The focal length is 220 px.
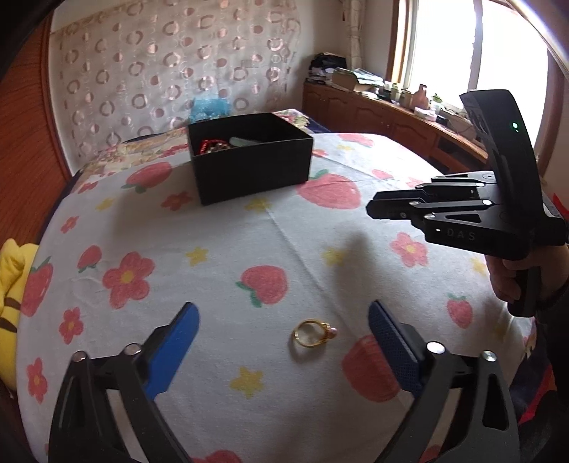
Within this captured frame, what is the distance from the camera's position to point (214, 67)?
1.407 metres

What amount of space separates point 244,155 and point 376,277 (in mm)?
159

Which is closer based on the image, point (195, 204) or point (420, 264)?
point (420, 264)

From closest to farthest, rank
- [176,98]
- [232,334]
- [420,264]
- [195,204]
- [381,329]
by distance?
[381,329] → [232,334] → [420,264] → [195,204] → [176,98]

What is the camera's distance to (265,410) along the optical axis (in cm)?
9.6

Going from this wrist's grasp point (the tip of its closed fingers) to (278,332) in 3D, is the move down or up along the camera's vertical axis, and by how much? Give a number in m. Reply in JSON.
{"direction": "down", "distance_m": 0.023}

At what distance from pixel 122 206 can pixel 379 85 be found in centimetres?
194.0

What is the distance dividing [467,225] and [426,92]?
1658 mm

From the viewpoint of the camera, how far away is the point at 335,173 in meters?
0.273

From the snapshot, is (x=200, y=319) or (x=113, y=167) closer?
(x=200, y=319)

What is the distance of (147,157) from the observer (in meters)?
0.910

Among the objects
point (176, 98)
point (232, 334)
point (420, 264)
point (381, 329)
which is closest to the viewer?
point (381, 329)

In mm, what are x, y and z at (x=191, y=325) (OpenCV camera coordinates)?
(-47, 42, 98)

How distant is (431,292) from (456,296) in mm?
33

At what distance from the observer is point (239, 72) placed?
1.520 meters

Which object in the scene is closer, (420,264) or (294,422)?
(294,422)

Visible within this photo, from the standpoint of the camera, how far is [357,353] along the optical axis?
4.80 inches

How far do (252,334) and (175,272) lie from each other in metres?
0.078

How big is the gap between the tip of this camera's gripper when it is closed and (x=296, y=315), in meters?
0.019

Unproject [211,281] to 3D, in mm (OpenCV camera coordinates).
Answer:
(-53, 29, 154)

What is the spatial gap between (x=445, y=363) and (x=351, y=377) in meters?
0.073

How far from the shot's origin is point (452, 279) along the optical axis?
0.538 ft

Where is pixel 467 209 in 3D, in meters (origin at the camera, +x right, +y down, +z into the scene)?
(0.129, -0.023, 0.113)

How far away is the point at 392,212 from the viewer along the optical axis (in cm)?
16.4

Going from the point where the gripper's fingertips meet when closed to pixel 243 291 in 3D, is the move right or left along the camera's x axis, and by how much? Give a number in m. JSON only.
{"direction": "left", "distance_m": 0.029}

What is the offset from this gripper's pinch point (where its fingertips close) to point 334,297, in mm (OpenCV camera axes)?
(36, 5, 20)

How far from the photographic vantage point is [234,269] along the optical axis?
0.163 metres
